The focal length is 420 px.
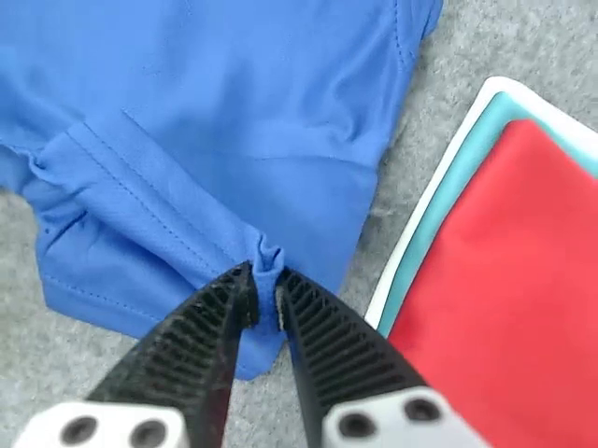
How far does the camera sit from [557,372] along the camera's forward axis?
0.589ft

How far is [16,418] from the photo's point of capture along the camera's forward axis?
19.6 centimetres

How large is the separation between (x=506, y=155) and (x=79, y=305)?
19.0 cm

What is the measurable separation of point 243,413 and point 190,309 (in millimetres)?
123

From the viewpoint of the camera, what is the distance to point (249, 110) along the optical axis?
185mm

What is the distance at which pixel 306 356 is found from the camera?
0.314 feet

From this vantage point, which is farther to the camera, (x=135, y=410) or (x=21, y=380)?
(x=21, y=380)

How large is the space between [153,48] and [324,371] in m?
0.152

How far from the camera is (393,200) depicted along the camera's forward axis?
0.680ft

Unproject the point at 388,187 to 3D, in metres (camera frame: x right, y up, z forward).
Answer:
(0.046, 0.015, 0.207)

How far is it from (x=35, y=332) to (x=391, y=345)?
0.172m

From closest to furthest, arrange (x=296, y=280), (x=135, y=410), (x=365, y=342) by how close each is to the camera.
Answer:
(x=135, y=410) < (x=365, y=342) < (x=296, y=280)

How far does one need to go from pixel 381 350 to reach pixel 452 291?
0.086 metres

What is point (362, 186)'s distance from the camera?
184mm

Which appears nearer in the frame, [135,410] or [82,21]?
[135,410]

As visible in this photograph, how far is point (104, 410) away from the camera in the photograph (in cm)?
7.7

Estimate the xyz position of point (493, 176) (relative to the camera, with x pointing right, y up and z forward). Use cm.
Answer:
(8.3, 1.7, 17.6)

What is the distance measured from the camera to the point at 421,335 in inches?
6.58

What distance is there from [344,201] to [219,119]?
0.065m

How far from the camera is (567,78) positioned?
0.711 feet

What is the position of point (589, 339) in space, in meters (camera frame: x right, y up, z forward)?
(0.128, -0.052, 0.183)

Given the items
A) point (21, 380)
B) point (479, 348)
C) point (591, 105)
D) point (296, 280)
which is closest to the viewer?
point (296, 280)

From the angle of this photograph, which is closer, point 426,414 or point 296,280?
point 426,414
